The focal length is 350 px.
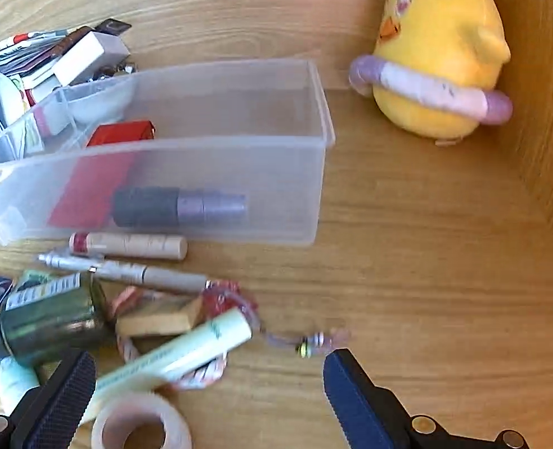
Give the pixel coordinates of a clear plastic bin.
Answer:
[270,130]

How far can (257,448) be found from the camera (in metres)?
0.12

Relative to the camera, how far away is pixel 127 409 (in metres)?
0.11

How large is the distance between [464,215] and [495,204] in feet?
0.14

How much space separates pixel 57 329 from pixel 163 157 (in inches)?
4.00

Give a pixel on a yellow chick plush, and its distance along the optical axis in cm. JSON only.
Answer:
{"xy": [437, 57], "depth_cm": 23.5}

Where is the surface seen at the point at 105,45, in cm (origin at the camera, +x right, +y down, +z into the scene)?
(-18.4, -21.7, 32.9)

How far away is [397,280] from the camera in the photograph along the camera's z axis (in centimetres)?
19.1

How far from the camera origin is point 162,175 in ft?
0.59

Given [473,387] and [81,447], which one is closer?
[81,447]

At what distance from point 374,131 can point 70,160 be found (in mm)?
271

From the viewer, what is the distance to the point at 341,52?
38.5 cm

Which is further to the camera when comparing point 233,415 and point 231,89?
point 231,89

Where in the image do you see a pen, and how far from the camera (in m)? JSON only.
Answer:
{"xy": [124, 272], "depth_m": 0.187}

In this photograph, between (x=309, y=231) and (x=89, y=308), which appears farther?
(x=309, y=231)

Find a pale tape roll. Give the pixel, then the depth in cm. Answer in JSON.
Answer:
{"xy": [141, 445], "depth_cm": 11.9}

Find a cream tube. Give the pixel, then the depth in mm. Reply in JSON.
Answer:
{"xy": [130, 245], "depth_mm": 200}

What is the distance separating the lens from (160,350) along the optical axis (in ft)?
0.45

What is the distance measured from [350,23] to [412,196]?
24.2 cm

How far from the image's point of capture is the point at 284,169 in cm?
17.4

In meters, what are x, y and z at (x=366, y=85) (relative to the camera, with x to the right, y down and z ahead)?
(0.089, -0.132, 0.303)

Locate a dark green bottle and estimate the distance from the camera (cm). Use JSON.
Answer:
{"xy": [46, 320], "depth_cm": 12.7}

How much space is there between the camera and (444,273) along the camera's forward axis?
0.636 feet
